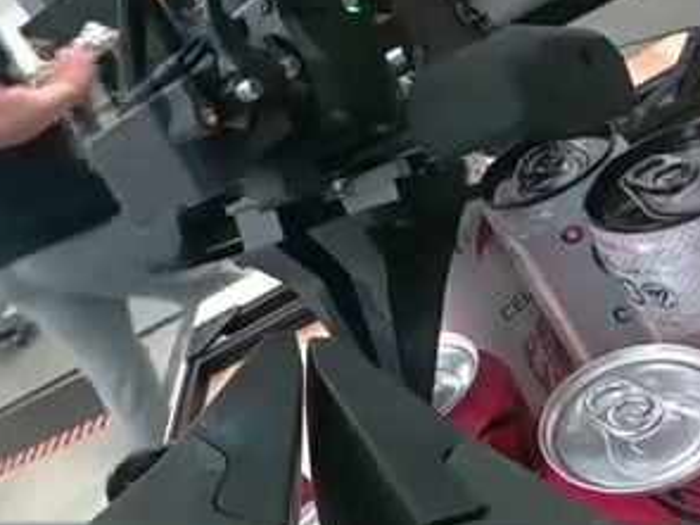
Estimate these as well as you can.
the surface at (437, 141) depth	21 centimetres
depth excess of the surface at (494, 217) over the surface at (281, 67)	8 centimetres
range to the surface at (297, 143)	24 centimetres
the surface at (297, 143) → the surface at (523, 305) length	14 centimetres
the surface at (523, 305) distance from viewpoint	34 centimetres
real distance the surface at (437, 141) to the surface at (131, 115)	8 centimetres
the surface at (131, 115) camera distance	21 centimetres
